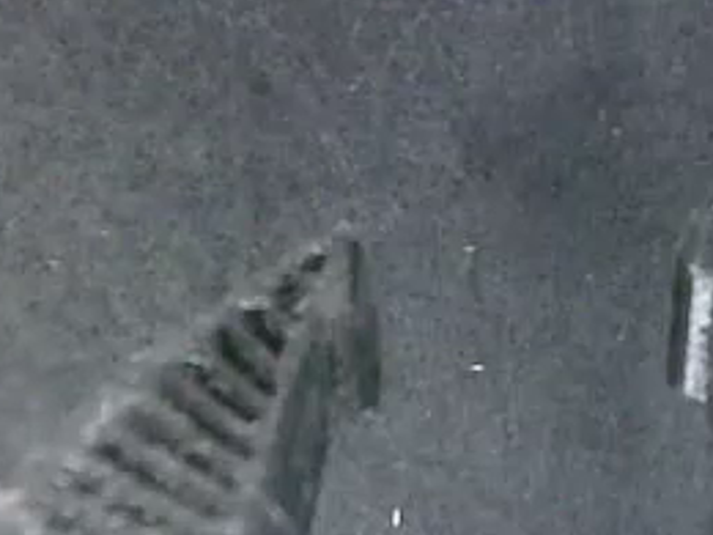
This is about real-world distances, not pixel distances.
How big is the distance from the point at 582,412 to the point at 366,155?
0.145 feet

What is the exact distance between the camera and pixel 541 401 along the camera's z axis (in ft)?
0.542

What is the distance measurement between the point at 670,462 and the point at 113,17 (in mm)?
93

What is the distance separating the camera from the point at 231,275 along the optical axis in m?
0.165

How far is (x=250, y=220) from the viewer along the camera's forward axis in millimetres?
164

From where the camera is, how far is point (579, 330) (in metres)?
0.163

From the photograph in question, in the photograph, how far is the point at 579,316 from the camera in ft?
0.535

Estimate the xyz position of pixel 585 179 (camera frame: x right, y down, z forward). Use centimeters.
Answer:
(3.0, -1.1, 16.0)

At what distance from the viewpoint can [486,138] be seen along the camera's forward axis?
16.0 centimetres

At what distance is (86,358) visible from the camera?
0.549ft

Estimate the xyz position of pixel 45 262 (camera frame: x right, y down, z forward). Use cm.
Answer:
(-4.0, -0.1, 16.6)

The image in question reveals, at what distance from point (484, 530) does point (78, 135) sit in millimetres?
73

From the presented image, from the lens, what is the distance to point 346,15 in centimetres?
15.9

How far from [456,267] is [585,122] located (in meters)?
0.025

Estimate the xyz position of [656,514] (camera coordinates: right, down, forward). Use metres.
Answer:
(0.039, 0.032, 0.166)

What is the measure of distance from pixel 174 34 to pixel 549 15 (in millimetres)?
49

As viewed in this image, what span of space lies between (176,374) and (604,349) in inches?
2.80

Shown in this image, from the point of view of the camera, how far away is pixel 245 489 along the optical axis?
0.331 ft
